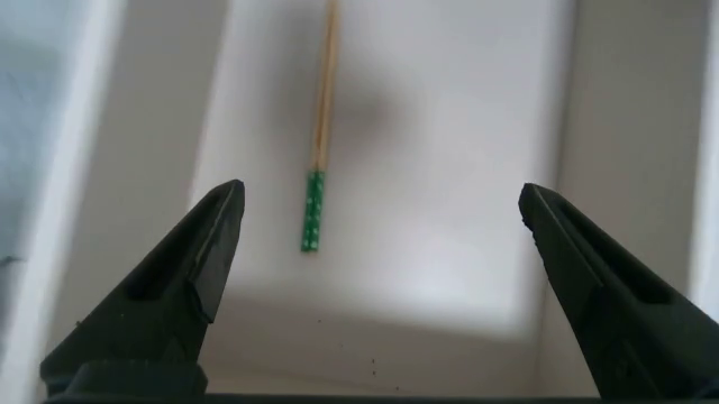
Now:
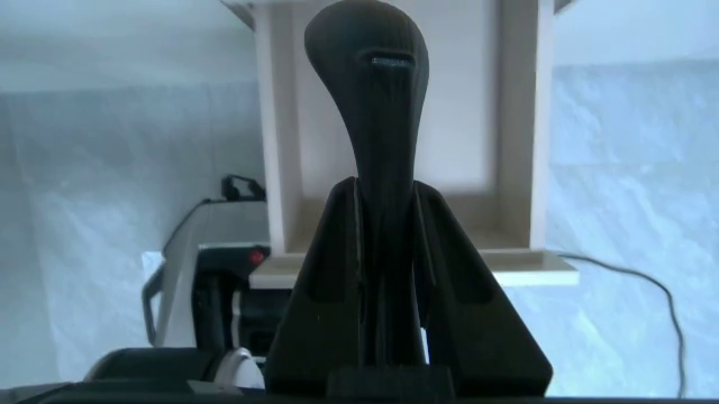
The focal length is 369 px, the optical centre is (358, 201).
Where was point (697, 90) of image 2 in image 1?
out of view
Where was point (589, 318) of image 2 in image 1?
out of view
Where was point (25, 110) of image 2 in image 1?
out of view
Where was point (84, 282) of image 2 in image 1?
out of view
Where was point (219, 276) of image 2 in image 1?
out of view
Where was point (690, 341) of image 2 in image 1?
out of view
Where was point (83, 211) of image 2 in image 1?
out of view
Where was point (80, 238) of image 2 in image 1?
out of view
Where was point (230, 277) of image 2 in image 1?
out of view
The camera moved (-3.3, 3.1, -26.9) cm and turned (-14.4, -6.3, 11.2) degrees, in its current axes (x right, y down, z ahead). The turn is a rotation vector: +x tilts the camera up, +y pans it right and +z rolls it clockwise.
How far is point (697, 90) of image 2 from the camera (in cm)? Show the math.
Same point in image 1: out of view, so can't triangulate
Estimated depth: about 88.8 cm
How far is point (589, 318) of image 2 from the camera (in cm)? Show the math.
Same point in image 1: out of view, so can't triangulate
Estimated depth: about 106.5 cm
